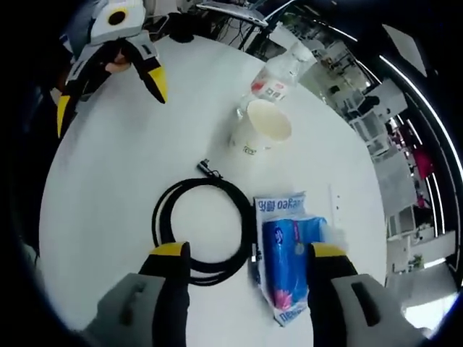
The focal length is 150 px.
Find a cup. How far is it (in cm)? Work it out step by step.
Position in the image: (262, 128)
Edge pixels: (241, 119), (282, 142)
Apparent span = √((282 - 241)² + (142 - 119)²) = 47 px
Real span ≈ 5.7 cm
Depth = focal length × real span / apparent span = 150 × 5.7 / 47 = 18.2 cm
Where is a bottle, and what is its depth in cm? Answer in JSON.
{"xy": [280, 75], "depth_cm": 18.4}
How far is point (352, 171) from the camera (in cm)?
47.5
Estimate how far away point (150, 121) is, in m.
0.20
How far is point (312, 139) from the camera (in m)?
0.39
